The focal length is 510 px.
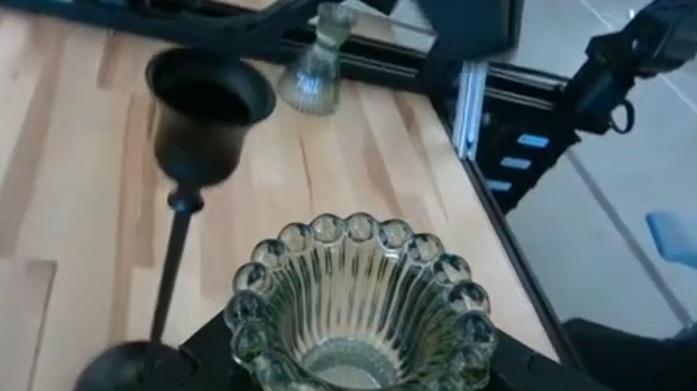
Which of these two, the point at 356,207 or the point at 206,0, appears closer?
the point at 356,207

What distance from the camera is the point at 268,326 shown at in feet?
0.261

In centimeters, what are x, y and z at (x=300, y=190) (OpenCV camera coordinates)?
(-4.1, -0.4, 41.9)

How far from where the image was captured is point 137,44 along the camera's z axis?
1.546 feet

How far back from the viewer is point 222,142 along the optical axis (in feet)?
0.387

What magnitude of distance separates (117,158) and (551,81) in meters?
0.569

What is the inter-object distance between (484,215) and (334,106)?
18.3cm

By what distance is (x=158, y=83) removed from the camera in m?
0.117

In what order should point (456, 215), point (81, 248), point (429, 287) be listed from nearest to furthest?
point (429, 287) < point (81, 248) < point (456, 215)

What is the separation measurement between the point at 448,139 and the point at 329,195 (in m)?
0.199

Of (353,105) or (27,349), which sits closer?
(27,349)

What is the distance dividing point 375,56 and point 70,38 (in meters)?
0.343

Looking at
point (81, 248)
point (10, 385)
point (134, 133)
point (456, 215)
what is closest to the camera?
point (10, 385)

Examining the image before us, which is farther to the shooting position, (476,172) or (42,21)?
(476,172)

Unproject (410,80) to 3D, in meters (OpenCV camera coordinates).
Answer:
(0.071, -0.134, 0.609)

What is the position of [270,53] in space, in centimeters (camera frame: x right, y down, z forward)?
(-8.3, -15.0, 53.6)

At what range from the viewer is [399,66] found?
60.8 centimetres

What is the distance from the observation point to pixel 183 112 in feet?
0.380

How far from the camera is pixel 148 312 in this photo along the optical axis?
0.287 m

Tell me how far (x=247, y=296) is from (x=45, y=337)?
0.234 m

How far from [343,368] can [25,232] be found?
276 millimetres

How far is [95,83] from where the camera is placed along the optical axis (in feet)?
1.343

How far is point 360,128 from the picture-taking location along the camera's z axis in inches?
20.59
